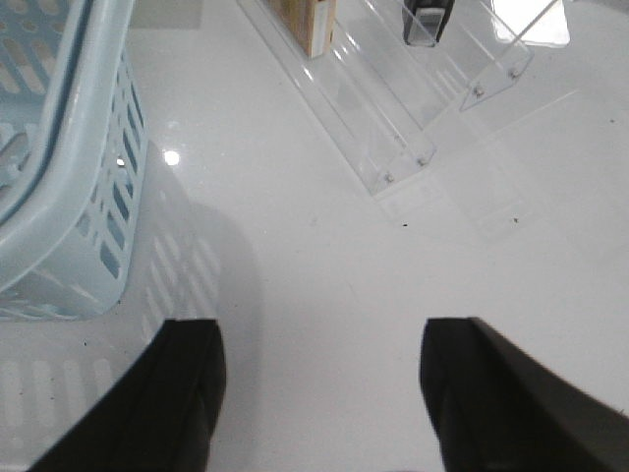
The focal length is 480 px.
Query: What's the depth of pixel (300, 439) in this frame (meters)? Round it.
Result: 0.31 m
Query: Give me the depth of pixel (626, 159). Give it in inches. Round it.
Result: 16 in
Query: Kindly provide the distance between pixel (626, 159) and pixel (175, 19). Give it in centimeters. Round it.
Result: 41 cm
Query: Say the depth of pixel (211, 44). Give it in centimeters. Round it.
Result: 43 cm
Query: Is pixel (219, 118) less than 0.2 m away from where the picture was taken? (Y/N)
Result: N
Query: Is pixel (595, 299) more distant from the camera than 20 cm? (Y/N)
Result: Y
